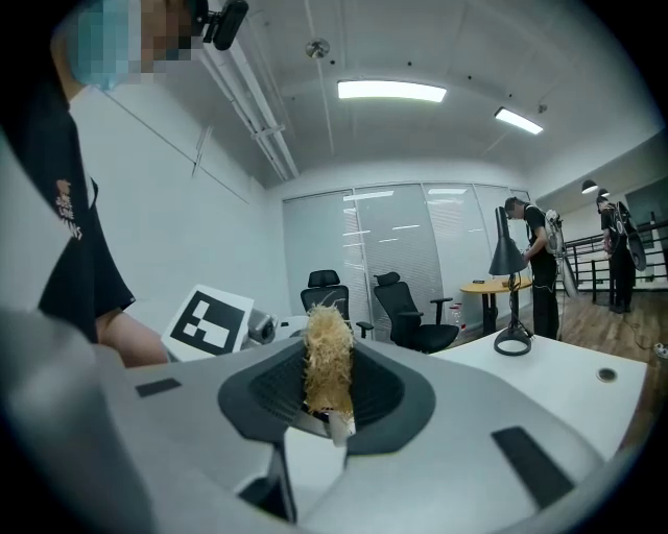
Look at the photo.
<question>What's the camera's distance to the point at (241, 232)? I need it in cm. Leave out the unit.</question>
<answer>168.9</answer>
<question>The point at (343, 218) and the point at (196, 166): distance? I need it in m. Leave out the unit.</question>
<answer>1.870</answer>
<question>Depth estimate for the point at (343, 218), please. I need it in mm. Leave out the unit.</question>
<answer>2260</answer>
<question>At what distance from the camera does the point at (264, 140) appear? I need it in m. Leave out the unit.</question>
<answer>1.526</answer>
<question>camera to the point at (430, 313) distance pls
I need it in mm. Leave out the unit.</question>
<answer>1976</answer>
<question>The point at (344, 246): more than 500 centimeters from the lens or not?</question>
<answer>No.</answer>
